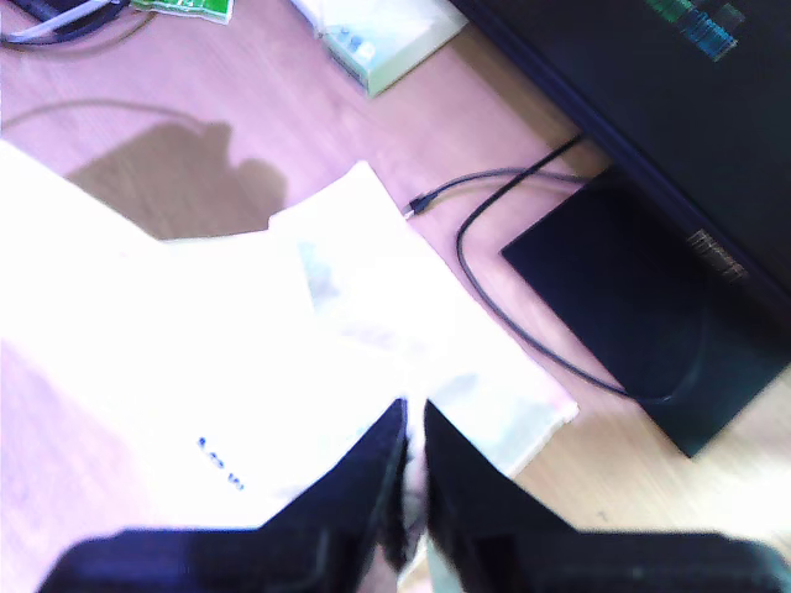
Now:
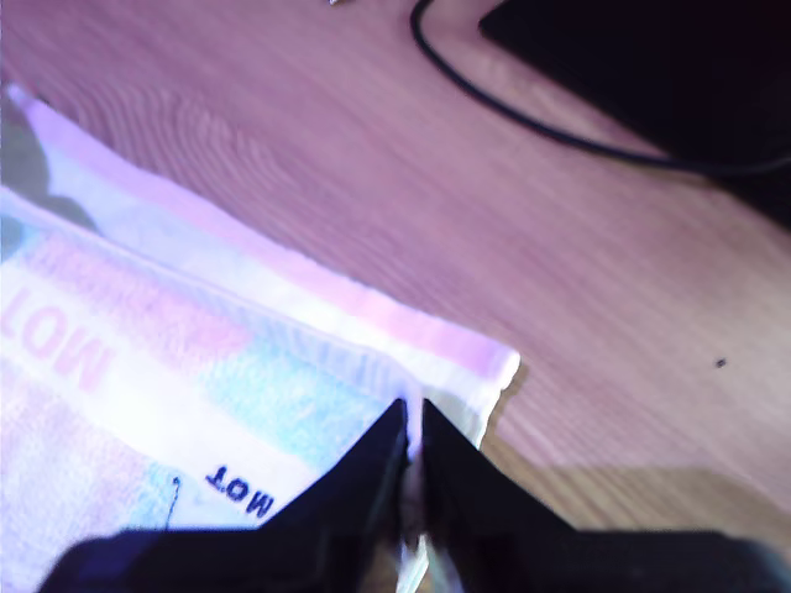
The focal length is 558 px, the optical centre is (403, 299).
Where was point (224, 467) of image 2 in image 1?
hidden
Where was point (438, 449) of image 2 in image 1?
on the gripper
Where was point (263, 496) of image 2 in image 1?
hidden
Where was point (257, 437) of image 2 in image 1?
hidden
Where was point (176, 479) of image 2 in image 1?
hidden
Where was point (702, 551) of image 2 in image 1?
on the gripper
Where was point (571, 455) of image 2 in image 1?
hidden
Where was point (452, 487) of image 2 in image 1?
on the gripper
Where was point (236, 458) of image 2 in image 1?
hidden
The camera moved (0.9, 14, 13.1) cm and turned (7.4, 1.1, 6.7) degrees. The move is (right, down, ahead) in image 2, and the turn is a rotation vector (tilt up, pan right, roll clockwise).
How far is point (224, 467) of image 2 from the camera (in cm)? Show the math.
Match in image 1: hidden, so can't triangulate
Depth: about 17.3 cm
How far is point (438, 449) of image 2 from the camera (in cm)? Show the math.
Match in image 1: it moves with the camera, so can't triangulate
Depth: about 10.2 cm
